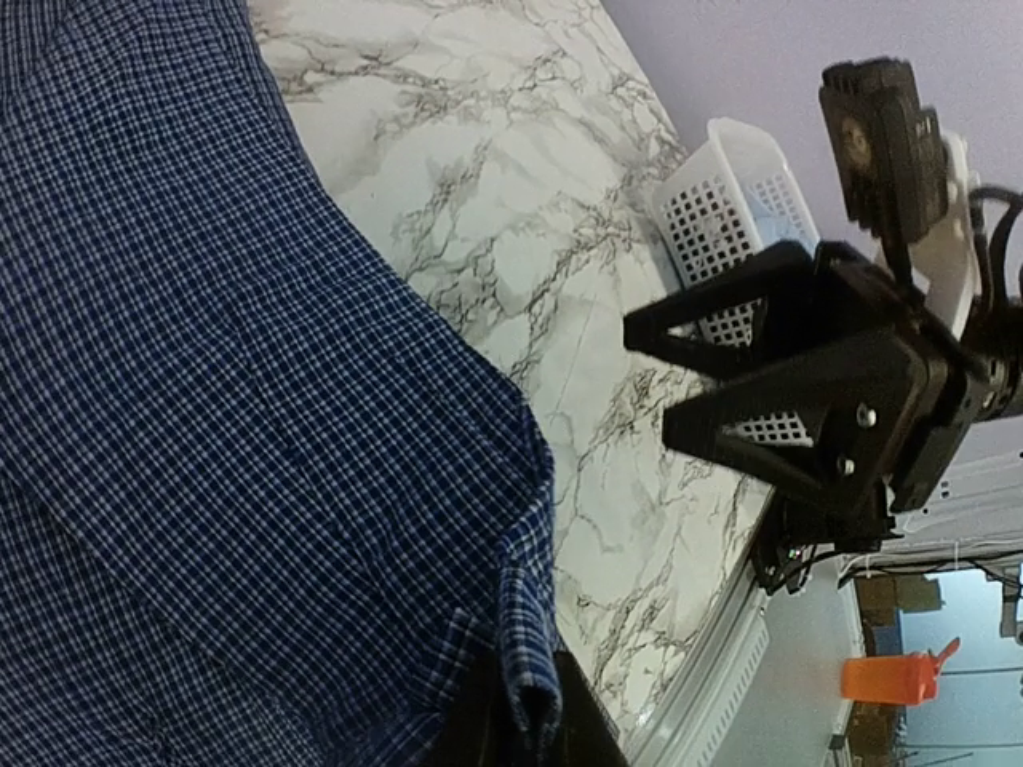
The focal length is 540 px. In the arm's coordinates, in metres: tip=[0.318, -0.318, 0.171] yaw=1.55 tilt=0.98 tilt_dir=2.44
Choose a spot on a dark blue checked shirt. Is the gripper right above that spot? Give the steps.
Dark blue checked shirt: pixel (275, 491)
Where the gripper would land: (296, 603)
Error right in the image ≈ -0.009 m
Error up in the image ≈ 0.044 m
Image right, in the arm's axes = (cos(yaw), sin(yaw)) = (cos(1.55), sin(1.55)) = (0.021, 1.000)
Image up, in the arm's axes = (-sin(yaw), cos(yaw)) = (-1.000, 0.021)
Move = error right × image right + error up × image up = -0.009 × (0.021, 1.000) + 0.044 × (-1.000, 0.021) = (-0.044, -0.008) m
Goal = tip + move = (0.318, -0.318) + (-0.044, -0.008) = (0.274, -0.326) m
Distance to move = √((-0.044)² + (-0.008)²) = 0.045 m
Lined up (within 0.02 m)? 0.045 ≥ 0.02, so no
